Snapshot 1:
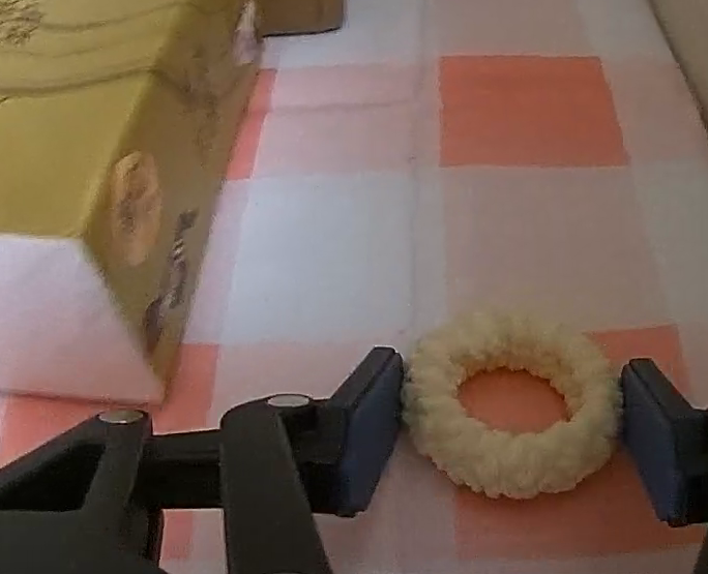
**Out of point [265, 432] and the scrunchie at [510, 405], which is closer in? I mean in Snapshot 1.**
point [265, 432]

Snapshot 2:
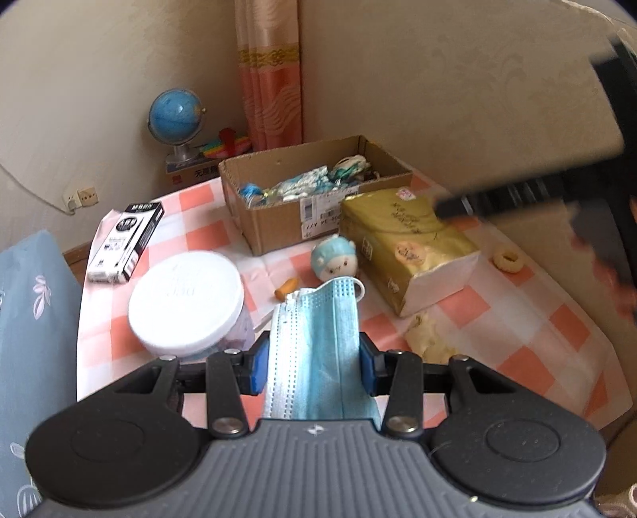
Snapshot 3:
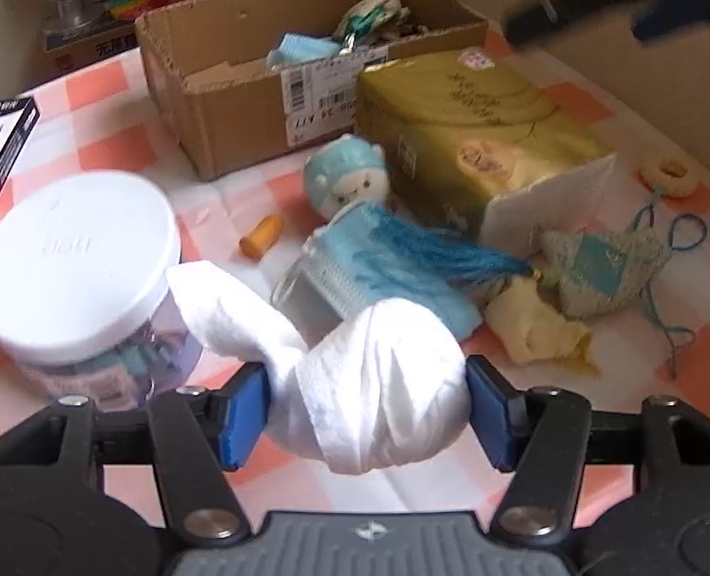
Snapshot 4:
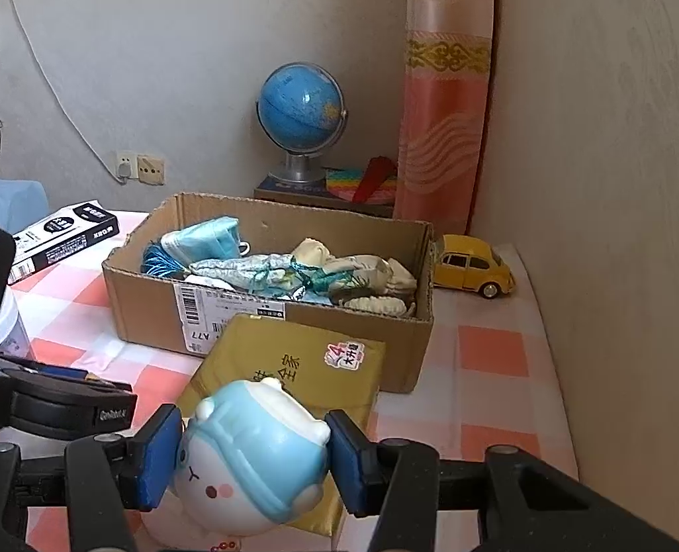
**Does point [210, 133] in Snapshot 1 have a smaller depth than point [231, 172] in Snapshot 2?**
yep

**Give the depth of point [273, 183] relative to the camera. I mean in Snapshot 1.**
222 mm

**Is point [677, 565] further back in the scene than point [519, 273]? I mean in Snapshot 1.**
nope

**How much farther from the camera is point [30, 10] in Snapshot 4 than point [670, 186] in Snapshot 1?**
934 mm

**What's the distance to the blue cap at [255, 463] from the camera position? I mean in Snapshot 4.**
112 mm

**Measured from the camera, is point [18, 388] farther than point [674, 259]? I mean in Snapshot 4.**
nope

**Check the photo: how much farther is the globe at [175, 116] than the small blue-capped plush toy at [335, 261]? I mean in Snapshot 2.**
557 mm

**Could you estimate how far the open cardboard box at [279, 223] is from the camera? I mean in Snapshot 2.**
322 mm

